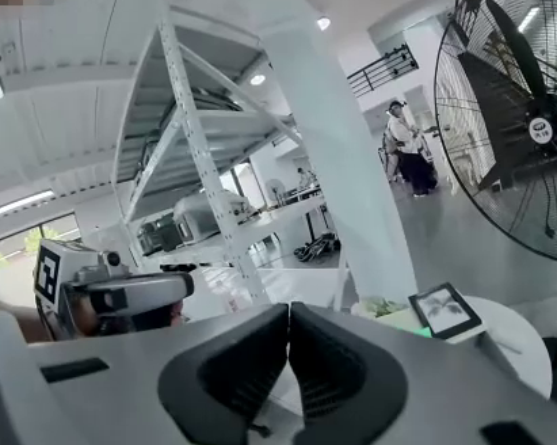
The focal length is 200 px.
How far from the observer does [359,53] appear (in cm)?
405.7

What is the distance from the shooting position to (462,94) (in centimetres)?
181.3

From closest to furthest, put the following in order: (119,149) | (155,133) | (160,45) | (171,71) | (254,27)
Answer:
(171,71)
(160,45)
(254,27)
(155,133)
(119,149)

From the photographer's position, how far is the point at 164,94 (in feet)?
3.253

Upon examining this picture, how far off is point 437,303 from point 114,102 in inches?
146.65

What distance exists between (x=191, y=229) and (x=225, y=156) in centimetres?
49.5

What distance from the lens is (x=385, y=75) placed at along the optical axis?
13.269 ft

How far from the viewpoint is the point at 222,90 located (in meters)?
1.172

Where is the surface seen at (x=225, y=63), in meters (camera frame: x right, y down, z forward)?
(-0.306, -0.867, 0.924)

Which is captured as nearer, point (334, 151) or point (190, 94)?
point (190, 94)

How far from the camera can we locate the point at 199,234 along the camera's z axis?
115.3cm

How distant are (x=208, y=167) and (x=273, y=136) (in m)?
0.680

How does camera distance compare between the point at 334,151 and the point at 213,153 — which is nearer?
the point at 334,151

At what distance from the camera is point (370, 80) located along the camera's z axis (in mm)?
4289

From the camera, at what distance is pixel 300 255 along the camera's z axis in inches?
112.92

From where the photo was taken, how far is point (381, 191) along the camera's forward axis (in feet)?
2.851

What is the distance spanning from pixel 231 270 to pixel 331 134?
1554 mm

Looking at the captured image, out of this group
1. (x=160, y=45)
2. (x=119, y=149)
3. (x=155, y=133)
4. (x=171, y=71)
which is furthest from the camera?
(x=119, y=149)

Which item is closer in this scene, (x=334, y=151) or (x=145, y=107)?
(x=334, y=151)

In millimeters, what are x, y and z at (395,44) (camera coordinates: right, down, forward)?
(2808, -4306, 3451)

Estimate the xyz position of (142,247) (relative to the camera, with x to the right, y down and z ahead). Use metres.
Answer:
(-1.410, 0.282, 1.953)

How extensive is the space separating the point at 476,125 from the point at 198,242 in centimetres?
346.8

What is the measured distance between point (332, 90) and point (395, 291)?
3.213 feet
